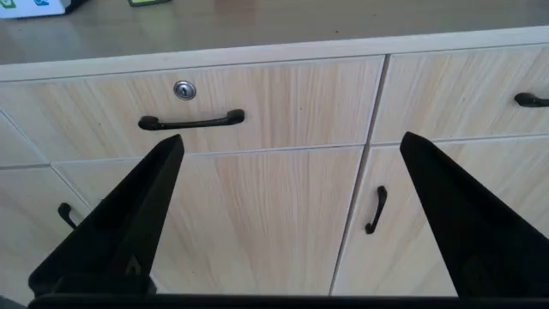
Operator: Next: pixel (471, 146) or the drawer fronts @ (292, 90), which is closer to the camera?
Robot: It's the drawer fronts @ (292, 90).
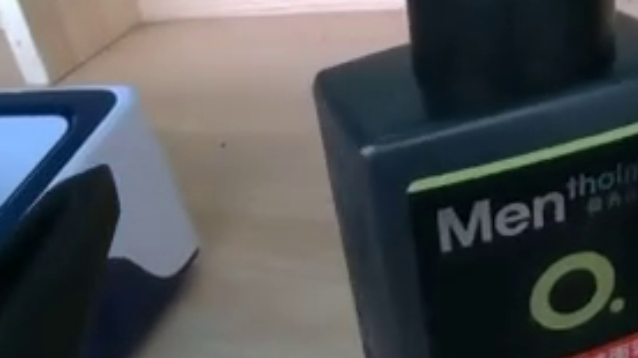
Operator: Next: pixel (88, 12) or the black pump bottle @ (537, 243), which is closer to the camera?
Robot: It's the black pump bottle @ (537, 243).
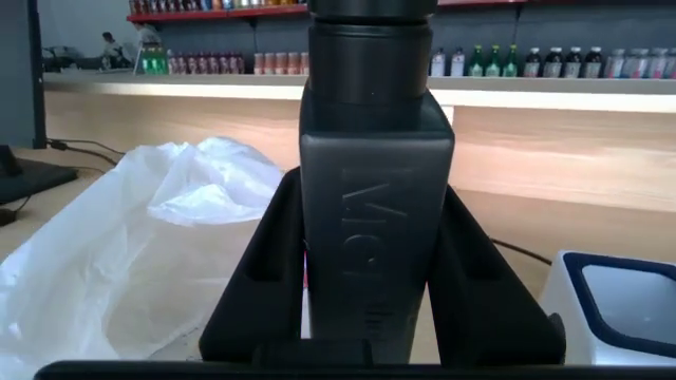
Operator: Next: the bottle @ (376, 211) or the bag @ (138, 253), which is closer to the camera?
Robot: It's the bottle.
